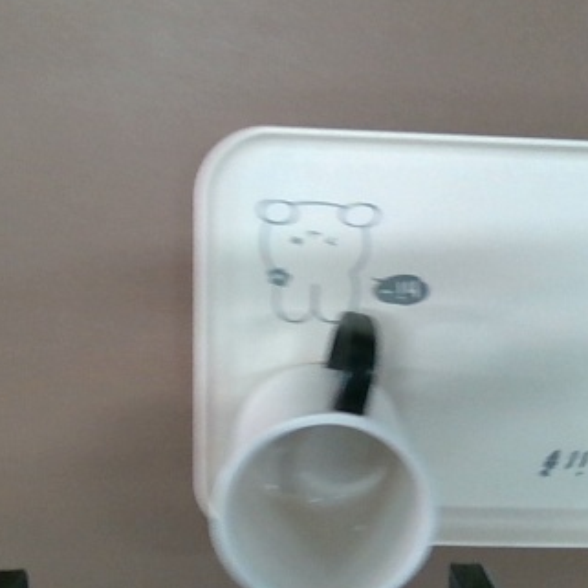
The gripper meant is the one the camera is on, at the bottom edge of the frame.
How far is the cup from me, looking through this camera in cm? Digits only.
38.8
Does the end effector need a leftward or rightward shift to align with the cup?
right
